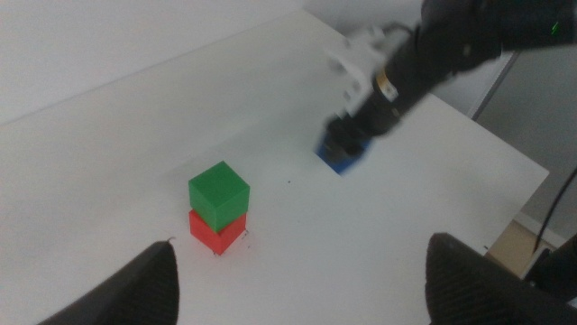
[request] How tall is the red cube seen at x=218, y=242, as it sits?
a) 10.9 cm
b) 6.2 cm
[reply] b
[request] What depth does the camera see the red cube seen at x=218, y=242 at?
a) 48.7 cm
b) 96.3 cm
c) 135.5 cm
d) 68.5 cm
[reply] a
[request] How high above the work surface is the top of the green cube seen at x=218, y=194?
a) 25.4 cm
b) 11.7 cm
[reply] b
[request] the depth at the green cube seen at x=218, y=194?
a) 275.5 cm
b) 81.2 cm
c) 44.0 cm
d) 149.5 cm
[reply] c
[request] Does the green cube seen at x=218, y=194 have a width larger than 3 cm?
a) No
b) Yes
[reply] b
